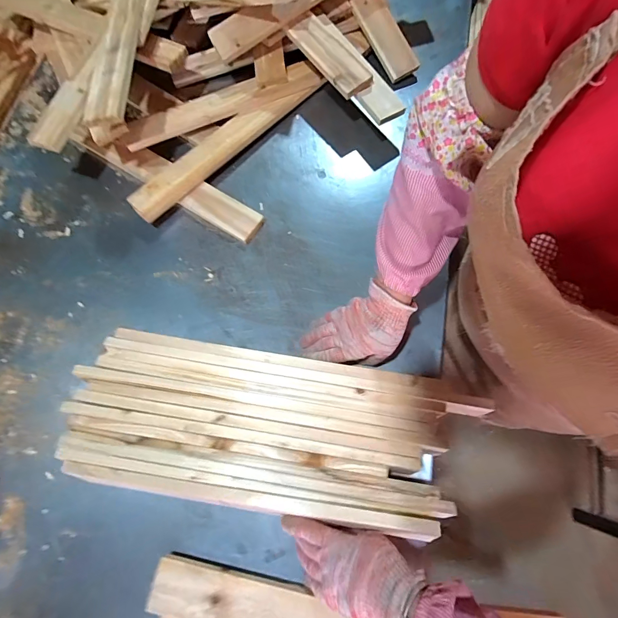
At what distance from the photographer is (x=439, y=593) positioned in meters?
0.338

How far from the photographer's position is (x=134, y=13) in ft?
1.936

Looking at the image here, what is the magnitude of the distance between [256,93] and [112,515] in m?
0.750

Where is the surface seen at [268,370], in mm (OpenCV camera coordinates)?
(-58, 88, 497)

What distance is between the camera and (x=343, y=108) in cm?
71.1

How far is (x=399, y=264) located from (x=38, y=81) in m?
0.875

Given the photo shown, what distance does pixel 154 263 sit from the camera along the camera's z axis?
623 millimetres

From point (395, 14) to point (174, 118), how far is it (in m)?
0.522

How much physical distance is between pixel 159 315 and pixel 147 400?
160 mm

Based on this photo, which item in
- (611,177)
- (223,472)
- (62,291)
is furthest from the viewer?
(62,291)

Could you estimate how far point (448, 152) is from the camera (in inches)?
12.68

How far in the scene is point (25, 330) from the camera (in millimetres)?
579

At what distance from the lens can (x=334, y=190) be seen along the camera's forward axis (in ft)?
2.120

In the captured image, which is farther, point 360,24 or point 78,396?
point 360,24

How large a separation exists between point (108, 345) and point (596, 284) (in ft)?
1.830

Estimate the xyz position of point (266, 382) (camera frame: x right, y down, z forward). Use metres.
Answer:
(-0.060, 0.104, 0.493)

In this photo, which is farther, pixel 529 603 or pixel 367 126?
pixel 529 603

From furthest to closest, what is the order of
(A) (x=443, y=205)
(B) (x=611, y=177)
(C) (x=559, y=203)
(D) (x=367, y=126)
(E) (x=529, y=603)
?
(E) (x=529, y=603)
(D) (x=367, y=126)
(A) (x=443, y=205)
(C) (x=559, y=203)
(B) (x=611, y=177)

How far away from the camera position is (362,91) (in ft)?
2.034

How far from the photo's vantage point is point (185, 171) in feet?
2.087

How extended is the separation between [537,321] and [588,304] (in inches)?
1.26

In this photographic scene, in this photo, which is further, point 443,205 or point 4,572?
point 4,572

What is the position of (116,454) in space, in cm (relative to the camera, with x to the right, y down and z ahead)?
(-25.7, 19.4, 46.4)
